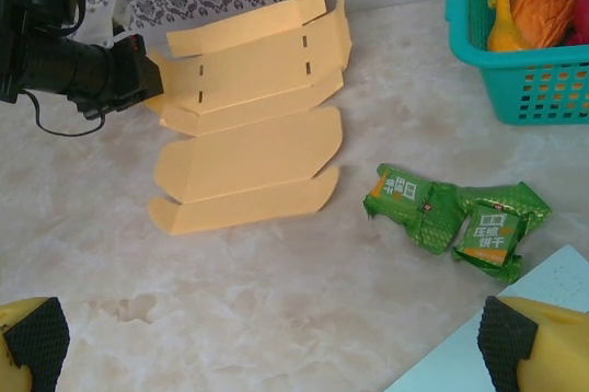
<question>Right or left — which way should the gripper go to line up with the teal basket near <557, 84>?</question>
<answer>right</answer>
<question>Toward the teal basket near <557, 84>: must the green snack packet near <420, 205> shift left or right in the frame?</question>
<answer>right</answer>
